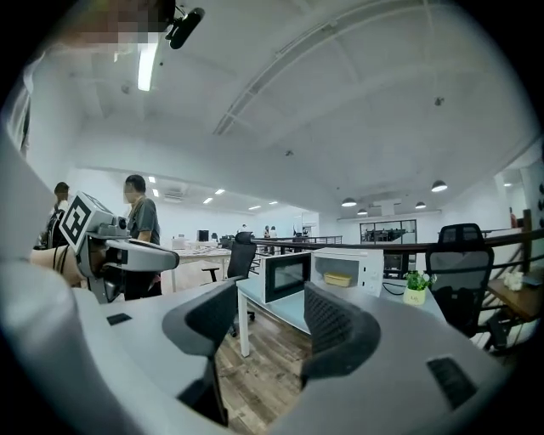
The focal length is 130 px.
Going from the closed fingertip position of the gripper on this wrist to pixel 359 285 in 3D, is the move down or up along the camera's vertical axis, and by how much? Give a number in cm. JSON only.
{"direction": "down", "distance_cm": 30.9}

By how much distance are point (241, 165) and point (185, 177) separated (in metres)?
1.356

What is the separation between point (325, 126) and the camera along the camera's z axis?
254.0cm

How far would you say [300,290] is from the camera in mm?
732

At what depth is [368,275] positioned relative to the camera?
525mm

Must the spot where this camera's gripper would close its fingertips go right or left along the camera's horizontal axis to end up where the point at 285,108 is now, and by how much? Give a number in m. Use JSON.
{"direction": "right", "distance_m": 0.303}

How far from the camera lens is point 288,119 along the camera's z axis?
2394mm

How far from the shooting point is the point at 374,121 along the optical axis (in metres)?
2.079

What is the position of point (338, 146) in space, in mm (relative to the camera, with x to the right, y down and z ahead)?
(1953, -2066, 3144)

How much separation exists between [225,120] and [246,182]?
148.6 centimetres

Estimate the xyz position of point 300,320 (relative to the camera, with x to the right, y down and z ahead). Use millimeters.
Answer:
(123, 422, 439)

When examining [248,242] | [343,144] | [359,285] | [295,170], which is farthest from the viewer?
[295,170]

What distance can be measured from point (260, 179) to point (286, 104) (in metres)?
1.914

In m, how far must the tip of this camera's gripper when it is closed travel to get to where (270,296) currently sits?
0.616

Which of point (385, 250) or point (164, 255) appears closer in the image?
point (164, 255)

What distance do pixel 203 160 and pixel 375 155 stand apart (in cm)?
482.2

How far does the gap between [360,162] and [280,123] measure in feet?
10.007

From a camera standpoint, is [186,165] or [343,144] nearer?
[186,165]

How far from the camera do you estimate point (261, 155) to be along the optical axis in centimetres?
336.3

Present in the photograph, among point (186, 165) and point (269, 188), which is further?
point (269, 188)

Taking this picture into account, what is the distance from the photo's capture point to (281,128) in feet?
8.701

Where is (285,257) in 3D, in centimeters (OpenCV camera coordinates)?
(7.9, 21.3, 67.4)

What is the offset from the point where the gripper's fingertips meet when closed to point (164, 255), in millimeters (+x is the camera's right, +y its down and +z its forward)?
(-142, -1, 40)

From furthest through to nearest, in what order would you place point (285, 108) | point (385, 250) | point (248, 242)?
point (285, 108)
point (248, 242)
point (385, 250)

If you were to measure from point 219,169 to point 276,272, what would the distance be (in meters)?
2.723

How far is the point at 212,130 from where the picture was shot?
241.5 centimetres

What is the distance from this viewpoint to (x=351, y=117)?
2156 mm
